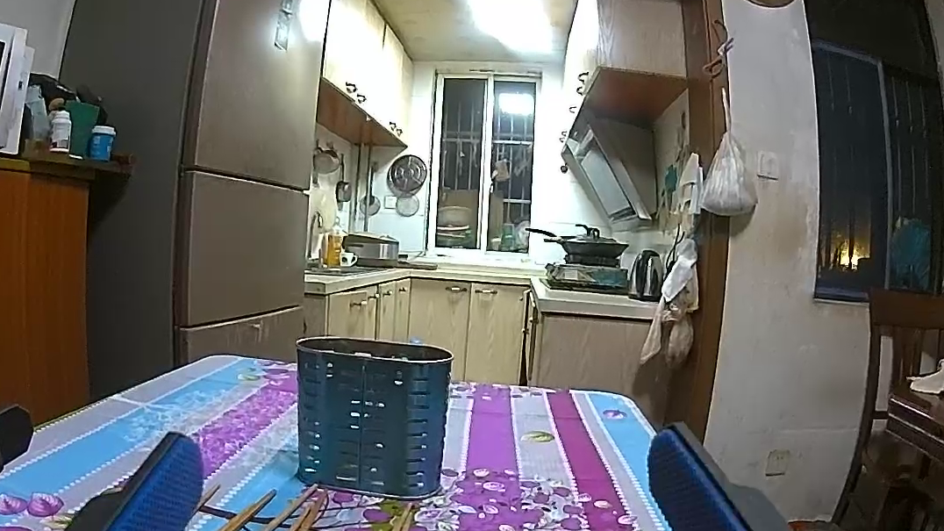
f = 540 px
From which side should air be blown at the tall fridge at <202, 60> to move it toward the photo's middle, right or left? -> left
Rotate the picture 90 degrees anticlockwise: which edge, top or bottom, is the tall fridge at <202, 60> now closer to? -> bottom
